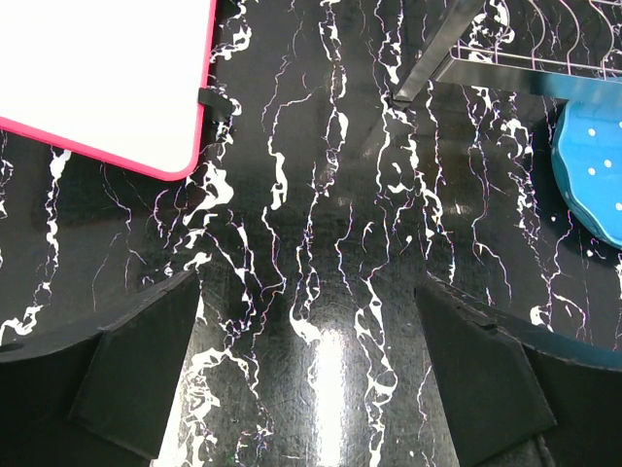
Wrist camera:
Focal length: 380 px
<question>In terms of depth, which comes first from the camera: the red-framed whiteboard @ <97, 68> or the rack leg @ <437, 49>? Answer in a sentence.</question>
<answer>Pretty sure it's the red-framed whiteboard.</answer>
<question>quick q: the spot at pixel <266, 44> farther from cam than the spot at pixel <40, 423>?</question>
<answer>yep</answer>
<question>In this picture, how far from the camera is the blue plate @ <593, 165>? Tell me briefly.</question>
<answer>Somewhere near 15.0 inches.</answer>
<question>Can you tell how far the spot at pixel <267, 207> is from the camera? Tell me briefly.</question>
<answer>12.7 inches from the camera.</answer>
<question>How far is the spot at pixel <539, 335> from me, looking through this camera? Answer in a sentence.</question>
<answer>The depth is 3.5 inches.</answer>
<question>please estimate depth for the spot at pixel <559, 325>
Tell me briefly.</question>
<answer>About 13.6 inches from the camera.</answer>
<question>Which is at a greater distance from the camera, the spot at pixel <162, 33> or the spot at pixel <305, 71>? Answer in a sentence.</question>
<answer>The more distant is the spot at pixel <305, 71>.</answer>
